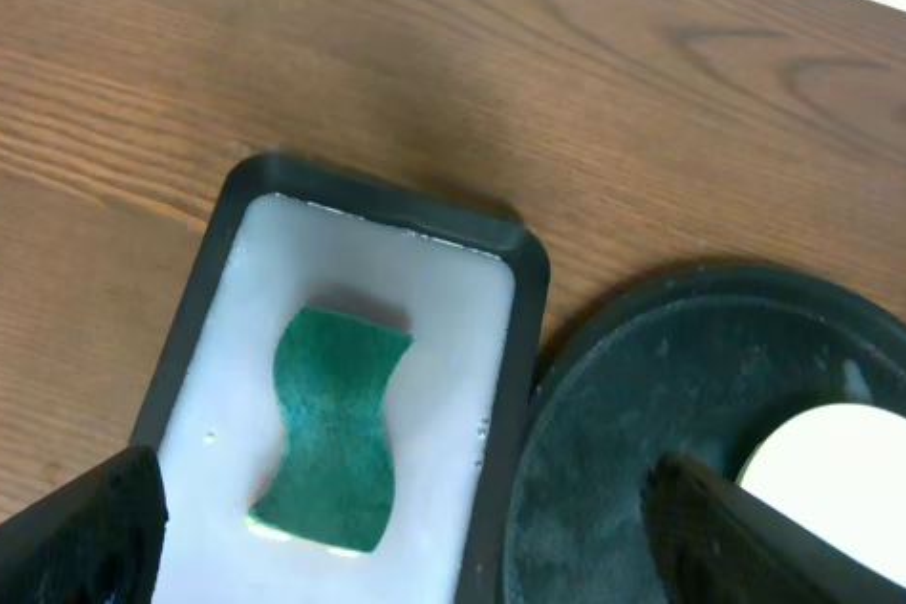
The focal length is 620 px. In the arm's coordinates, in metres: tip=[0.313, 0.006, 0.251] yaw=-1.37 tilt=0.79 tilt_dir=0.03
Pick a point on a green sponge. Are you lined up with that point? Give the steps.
Green sponge: at (327, 501)
Spot straight below the gripper: (321, 471)
Gap right in the image ≈ 0.004 m
Gap up in the image ≈ -0.014 m
Image right, in the arm's axes = (cos(yaw), sin(yaw)) = (cos(-1.37), sin(-1.37)) = (0.199, -0.980)
Image up, in the arm's axes = (-sin(yaw), cos(yaw)) = (0.980, 0.199)
Move = gap right × image right + gap up × image up = 0.004 × (0.199, -0.980) + (-0.014) × (0.980, 0.199) = (-0.013, -0.007) m
Goal = tip + move = (0.313, 0.006) + (-0.013, -0.007) = (0.300, -0.001) m
Distance to move = √((-0.013)² + (-0.007)²) = 0.015 m
Lined up (within 0.02 m)? 0.015 < 0.02, so yes
